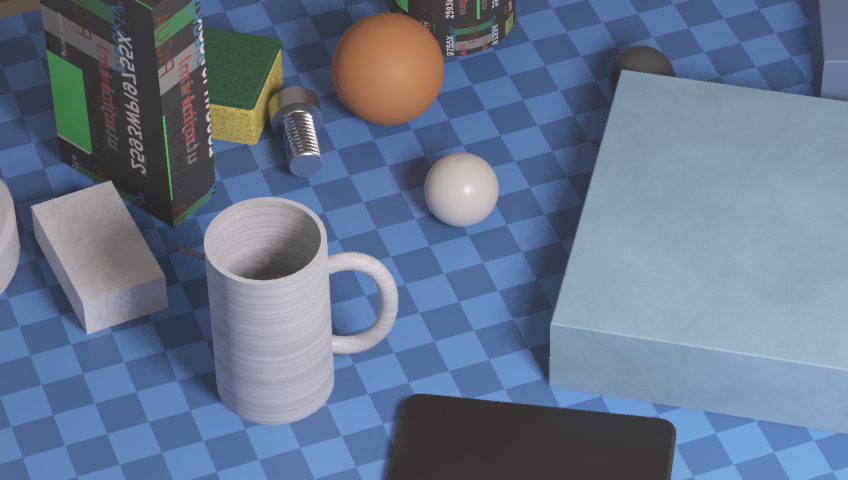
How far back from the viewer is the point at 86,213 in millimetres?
1842

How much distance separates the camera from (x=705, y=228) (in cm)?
178.9

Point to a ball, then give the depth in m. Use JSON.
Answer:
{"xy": [387, 68], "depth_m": 1.879}

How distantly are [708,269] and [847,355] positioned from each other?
95mm

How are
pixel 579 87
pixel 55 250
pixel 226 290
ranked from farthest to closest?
pixel 579 87, pixel 55 250, pixel 226 290

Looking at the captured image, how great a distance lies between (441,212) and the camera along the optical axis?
1.844 m

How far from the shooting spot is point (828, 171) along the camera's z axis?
1.819 metres

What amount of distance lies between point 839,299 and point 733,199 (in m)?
0.094

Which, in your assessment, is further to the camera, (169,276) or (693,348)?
(169,276)

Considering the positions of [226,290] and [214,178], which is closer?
[226,290]

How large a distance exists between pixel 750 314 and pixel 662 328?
49mm

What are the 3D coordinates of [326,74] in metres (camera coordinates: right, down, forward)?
(-0.059, -0.100, 1.959)

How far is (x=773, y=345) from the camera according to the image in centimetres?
172.6

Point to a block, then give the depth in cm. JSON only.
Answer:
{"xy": [99, 257], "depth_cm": 181.7}

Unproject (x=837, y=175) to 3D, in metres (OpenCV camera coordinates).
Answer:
(0.233, -0.036, 1.817)

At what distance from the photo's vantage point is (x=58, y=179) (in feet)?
6.229

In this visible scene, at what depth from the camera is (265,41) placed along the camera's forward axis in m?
1.929

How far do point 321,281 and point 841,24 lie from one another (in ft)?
1.257

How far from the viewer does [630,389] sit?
5.784ft
